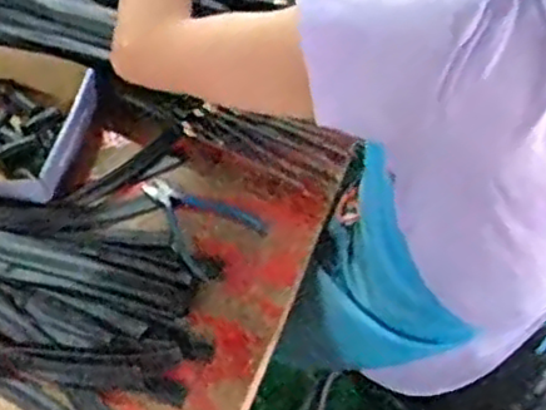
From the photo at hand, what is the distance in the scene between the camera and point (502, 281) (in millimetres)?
807

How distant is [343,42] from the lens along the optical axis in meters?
0.709

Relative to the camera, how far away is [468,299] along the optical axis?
33.05 inches

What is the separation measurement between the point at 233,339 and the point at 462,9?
412 mm

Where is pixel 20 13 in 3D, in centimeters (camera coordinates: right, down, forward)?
(-33.4, -25.4, 107.2)

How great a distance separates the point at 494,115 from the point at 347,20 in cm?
14.3

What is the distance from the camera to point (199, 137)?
1.017m

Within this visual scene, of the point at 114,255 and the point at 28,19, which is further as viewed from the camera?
the point at 28,19

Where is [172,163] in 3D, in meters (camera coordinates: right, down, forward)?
(-0.125, -0.051, 1.010)

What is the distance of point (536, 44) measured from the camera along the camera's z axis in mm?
683

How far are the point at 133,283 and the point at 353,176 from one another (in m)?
0.292

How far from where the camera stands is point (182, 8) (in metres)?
0.871

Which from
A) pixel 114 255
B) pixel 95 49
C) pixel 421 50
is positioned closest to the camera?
pixel 421 50

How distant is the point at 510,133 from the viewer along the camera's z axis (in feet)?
2.286

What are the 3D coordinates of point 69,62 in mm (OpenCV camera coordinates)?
(-260, -182, 1038)

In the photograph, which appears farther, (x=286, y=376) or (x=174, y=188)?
(x=286, y=376)

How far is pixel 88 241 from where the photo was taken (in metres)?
0.931

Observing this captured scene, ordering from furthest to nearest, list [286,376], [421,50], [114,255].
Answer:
[286,376] > [114,255] > [421,50]

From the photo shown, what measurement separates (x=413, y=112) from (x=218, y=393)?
0.357 meters

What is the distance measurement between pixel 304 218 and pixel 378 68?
0.313 meters

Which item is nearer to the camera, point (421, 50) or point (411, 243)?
point (421, 50)

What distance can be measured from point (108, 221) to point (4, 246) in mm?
123

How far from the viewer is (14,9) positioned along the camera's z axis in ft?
3.535
